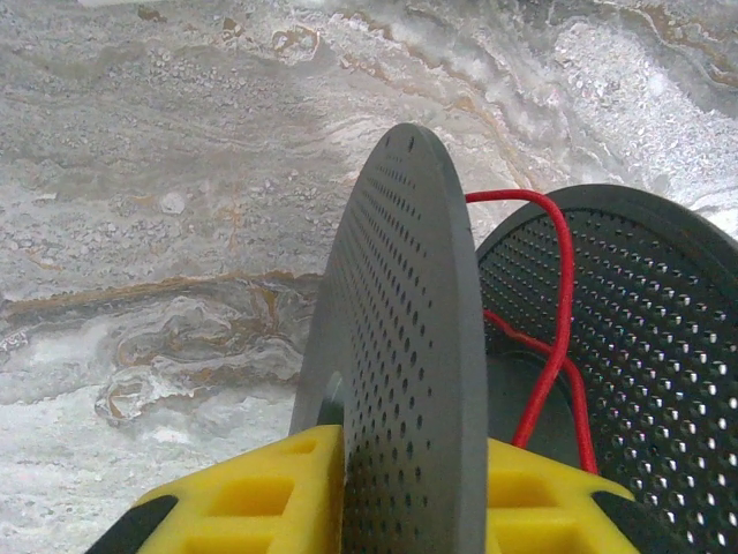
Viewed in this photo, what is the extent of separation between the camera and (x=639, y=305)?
125 mm

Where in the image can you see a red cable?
[562, 300]

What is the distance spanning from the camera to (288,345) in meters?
0.231

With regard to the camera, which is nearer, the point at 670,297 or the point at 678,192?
the point at 670,297

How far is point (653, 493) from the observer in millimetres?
108

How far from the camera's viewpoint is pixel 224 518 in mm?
59

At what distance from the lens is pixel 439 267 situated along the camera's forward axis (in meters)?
0.061

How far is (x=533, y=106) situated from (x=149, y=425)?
0.836 ft

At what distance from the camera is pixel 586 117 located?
0.242 m

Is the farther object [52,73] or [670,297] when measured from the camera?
[52,73]

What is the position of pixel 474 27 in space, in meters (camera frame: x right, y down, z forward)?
(0.050, -0.125, 0.225)

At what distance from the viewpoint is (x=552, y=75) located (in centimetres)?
23.5

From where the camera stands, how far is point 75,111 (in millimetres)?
198

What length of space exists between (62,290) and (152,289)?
0.039m

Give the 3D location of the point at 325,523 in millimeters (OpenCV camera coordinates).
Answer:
(-7, 34, 63)

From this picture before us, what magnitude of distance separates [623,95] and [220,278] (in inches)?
9.22

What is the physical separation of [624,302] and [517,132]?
13.6 centimetres
